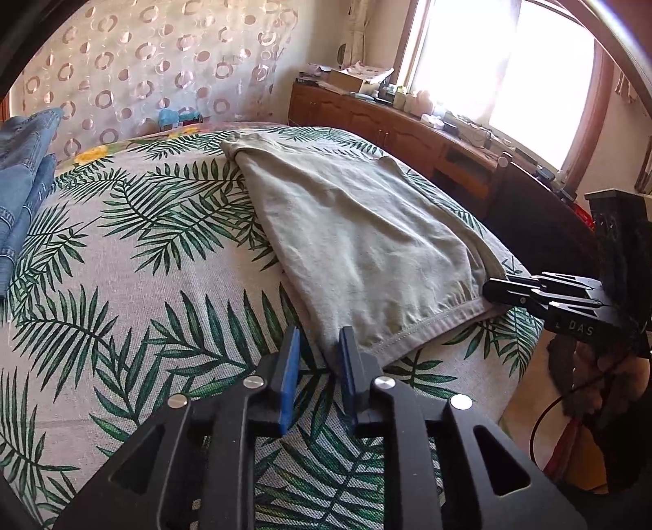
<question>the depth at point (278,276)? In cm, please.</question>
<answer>15.3 cm</answer>
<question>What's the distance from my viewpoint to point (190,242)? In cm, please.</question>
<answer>15.6 cm</answer>
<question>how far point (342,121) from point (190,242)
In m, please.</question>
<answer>1.666 m</answer>
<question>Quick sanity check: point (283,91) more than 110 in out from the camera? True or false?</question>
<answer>false</answer>
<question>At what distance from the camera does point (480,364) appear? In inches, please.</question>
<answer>5.4 in</answer>
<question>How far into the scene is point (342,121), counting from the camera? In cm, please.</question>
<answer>146.6 cm</answer>
